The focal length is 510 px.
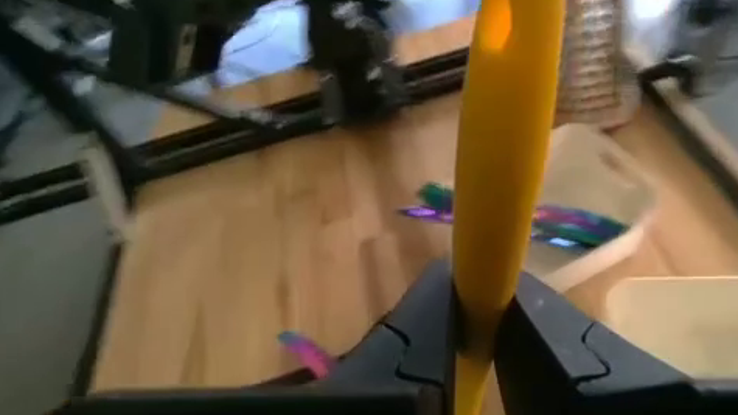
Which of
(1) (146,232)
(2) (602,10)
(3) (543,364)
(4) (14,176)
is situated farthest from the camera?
(4) (14,176)

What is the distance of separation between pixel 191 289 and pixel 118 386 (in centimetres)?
12.4

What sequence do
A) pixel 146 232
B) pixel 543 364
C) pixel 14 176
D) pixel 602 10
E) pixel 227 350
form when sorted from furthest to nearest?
pixel 14 176 > pixel 146 232 > pixel 227 350 > pixel 602 10 > pixel 543 364

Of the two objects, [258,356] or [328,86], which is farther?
[328,86]

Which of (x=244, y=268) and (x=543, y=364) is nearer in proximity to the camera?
(x=543, y=364)

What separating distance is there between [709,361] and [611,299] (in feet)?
0.38

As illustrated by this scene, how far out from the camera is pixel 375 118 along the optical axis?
75.6cm

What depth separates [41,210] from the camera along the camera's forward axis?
83.3 cm

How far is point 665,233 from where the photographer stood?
1.654ft

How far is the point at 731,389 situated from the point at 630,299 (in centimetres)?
42.6

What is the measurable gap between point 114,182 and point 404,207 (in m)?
0.43

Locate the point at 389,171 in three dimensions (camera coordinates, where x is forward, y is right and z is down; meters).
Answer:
(0.678, 0.029, -0.048)

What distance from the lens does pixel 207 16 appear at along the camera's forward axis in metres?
0.22

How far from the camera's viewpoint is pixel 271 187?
72.2cm

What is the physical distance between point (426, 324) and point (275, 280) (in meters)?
0.56

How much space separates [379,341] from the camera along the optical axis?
0.07 metres

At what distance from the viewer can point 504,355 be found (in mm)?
86

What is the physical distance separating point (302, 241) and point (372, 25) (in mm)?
300

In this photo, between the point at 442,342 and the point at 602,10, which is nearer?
the point at 442,342

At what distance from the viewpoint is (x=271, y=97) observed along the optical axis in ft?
2.81

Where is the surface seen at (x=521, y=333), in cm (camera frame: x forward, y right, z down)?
(7.5, 2.3, 1.9)

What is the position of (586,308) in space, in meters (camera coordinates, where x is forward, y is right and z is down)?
(0.480, 0.215, 0.100)

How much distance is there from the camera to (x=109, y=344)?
0.62 meters
